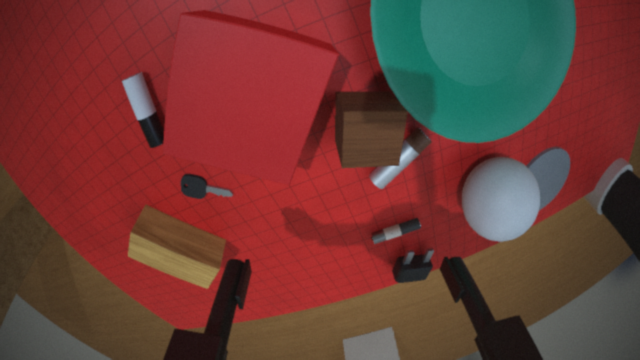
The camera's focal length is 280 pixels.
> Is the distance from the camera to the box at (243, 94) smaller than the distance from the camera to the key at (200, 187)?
yes
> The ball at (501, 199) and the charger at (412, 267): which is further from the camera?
the charger
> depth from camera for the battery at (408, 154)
17.9 centimetres
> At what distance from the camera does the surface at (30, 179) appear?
17.6 centimetres
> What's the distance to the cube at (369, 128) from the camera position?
14.3 centimetres
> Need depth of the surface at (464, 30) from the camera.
13.9 centimetres
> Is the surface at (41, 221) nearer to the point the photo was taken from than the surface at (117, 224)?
no
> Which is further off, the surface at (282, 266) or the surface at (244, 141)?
the surface at (282, 266)
